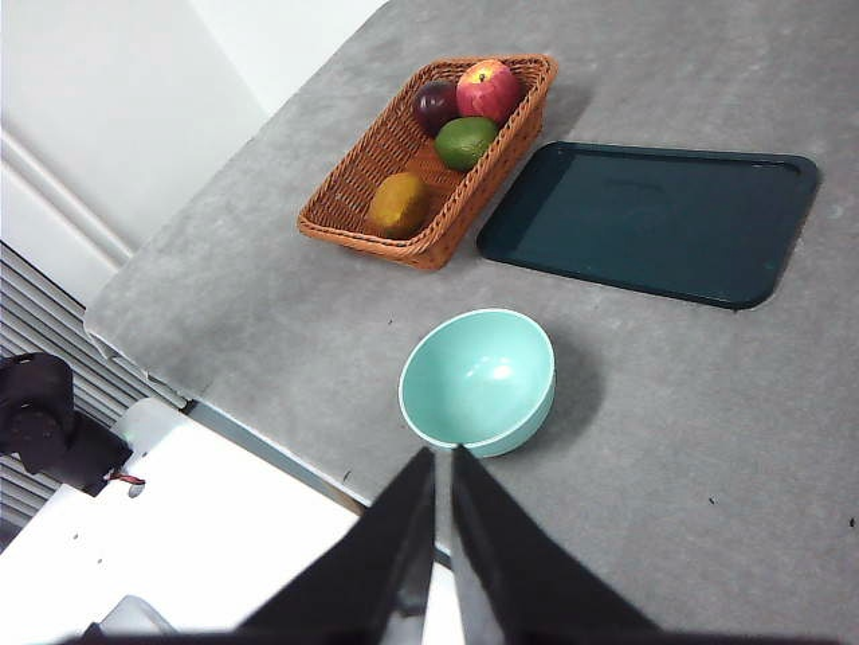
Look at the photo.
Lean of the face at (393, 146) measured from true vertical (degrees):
16°
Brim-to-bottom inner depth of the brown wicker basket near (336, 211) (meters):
0.054m
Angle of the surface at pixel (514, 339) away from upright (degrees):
27°
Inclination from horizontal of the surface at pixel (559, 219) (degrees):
0°
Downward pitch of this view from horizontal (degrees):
45°
